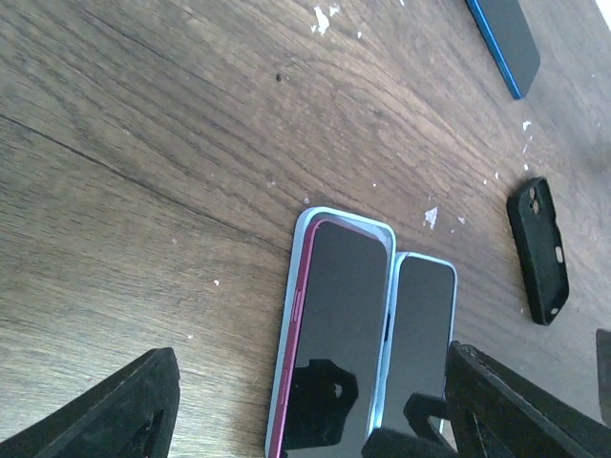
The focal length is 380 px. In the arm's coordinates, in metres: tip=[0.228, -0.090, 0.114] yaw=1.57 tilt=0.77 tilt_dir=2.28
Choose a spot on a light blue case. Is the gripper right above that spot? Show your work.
Light blue case: at (378, 229)
Spot straight below the gripper: (182, 311)
Gap right in the image ≈ 0.124 m
Gap up in the image ≈ 0.041 m
Image right, in the arm's axes = (cos(yaw), sin(yaw)) = (cos(1.57), sin(1.57)) = (0.001, 1.000)
Image up, in the arm's axes = (-sin(yaw), cos(yaw)) = (-1.000, 0.001)
Move = gap right · image right + gap up · image up = 0.124 · (0.001, 1.000) + 0.041 · (-1.000, 0.001) = (-0.041, 0.124) m
Goal = tip + move = (0.228, -0.090) + (-0.041, 0.124) = (0.187, 0.034) m
Distance to move = √((-0.041)² + 0.124²) = 0.131 m
Lined up (within 0.02 m)? 0.131 ≥ 0.02, so no
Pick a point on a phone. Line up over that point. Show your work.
Phone: at (499, 18)
Spot straight below the gripper: (182, 311)
Gap right in the image ≈ 0.296 m
Gap up in the image ≈ 0.246 m
Image right, in the arm's axes = (cos(yaw), sin(yaw)) = (cos(1.57), sin(1.57)) = (0.001, 1.000)
Image up, in the arm's axes = (-sin(yaw), cos(yaw)) = (-1.000, 0.001)
Move = gap right · image right + gap up · image up = 0.296 · (0.001, 1.000) + 0.246 · (-1.000, 0.001) = (-0.246, 0.296) m
Goal = tip + move = (0.228, -0.090) + (-0.246, 0.296) = (-0.018, 0.206) m
Distance to move = √((-0.246)² + 0.296²) = 0.385 m
Lined up before moving (within 0.02 m)? 0.385 ≥ 0.02, so no
